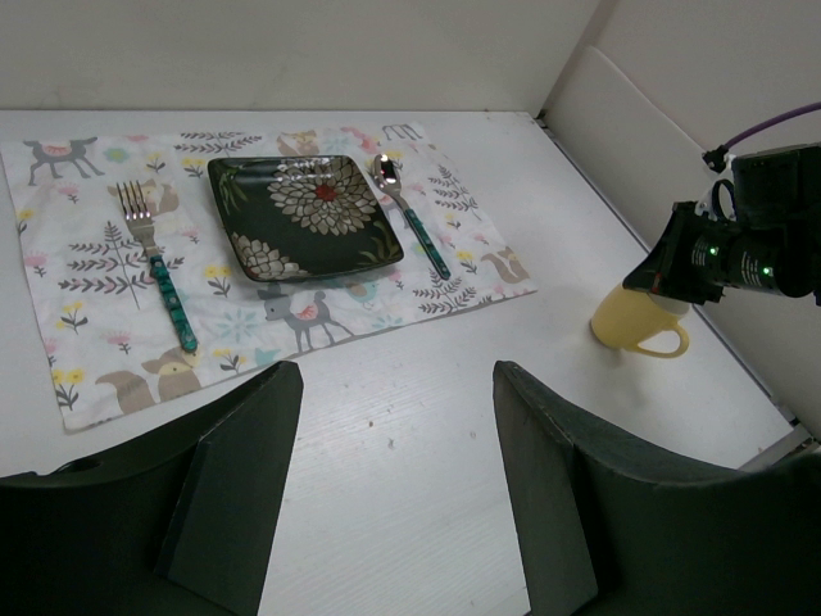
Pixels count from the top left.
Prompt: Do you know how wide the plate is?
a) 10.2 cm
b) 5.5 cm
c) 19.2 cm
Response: c

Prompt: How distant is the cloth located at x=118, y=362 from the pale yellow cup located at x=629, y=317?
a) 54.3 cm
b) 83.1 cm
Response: a

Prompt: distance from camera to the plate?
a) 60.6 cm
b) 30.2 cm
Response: a

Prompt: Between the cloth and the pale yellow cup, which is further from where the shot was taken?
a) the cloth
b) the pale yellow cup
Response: b

